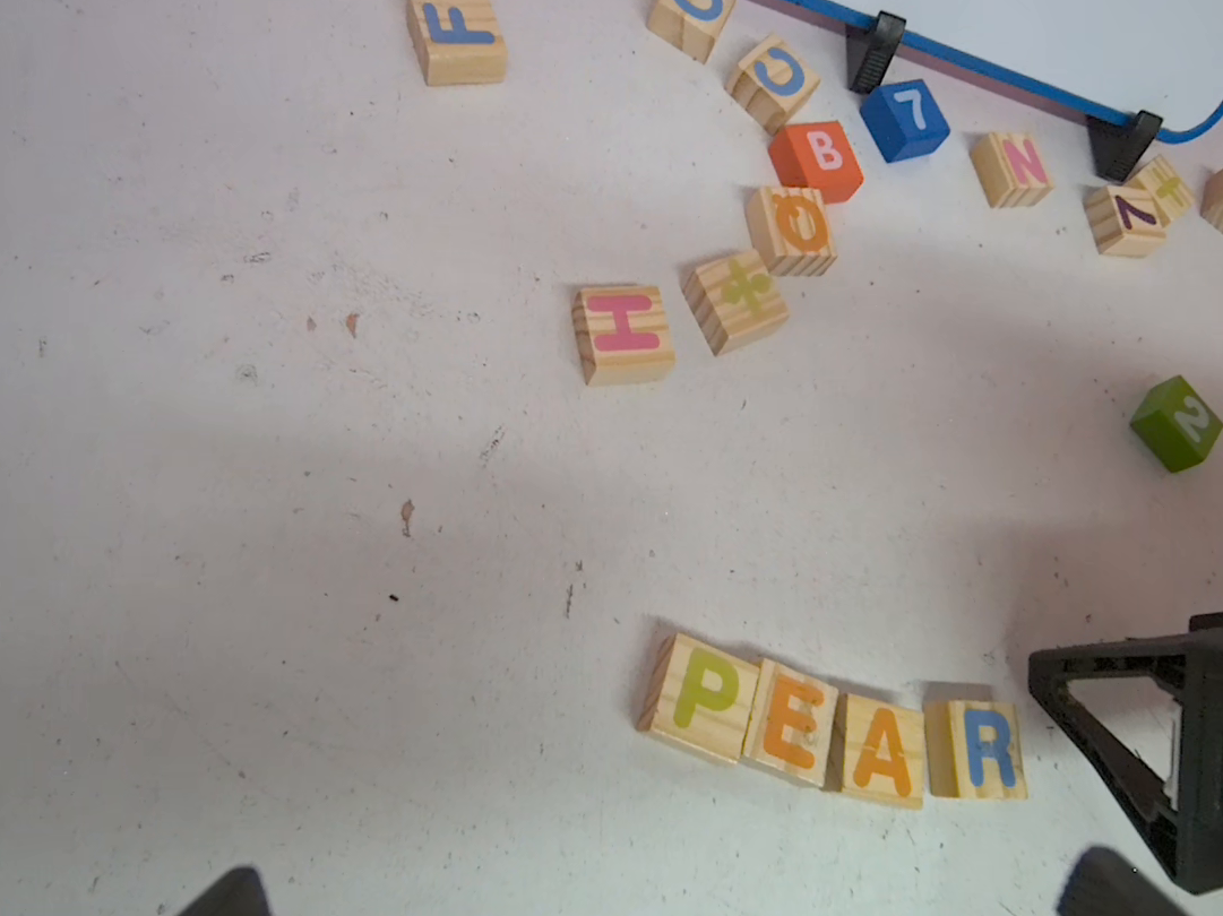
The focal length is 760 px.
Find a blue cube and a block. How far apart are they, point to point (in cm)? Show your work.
Blue cube: pixel (907, 129), depth ≈ 33.9 cm
Block: pixel (455, 29), depth ≈ 27.6 cm
Offset in the image plane ≈ 18.7 cm
Depth offset = 33.9 - 27.6 = 6.3 cm
Total distance = √(offset in the image plane² + depth offset²) = √(18.7² + 6.3²) = 19.7 cm
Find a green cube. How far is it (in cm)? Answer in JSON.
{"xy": [1171, 421], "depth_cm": 33.7}
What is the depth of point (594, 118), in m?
0.303
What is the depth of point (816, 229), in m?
0.303
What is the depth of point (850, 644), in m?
0.269
